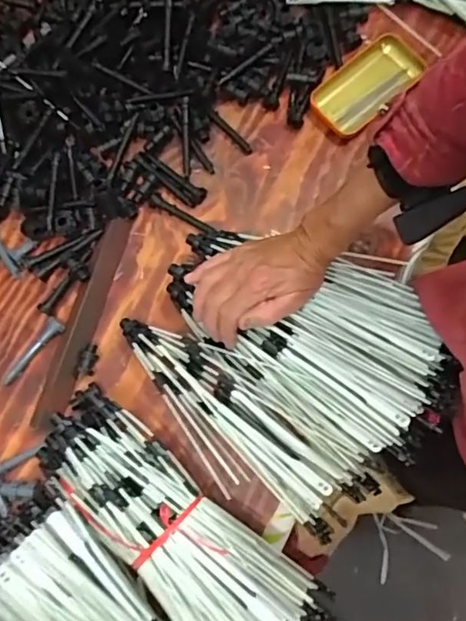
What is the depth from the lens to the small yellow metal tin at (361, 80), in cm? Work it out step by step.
Opposite edges: (323, 124), (410, 47)
True size across the line of sight: about 14.8 cm
Size in the image = sqrt((410 - 323)^2 + (124 - 47)^2) = 116 px
Focal length: about 560 px
Depth = focal length * true size / size in the image = 560 * 14.8 / 116 = 71.4 cm
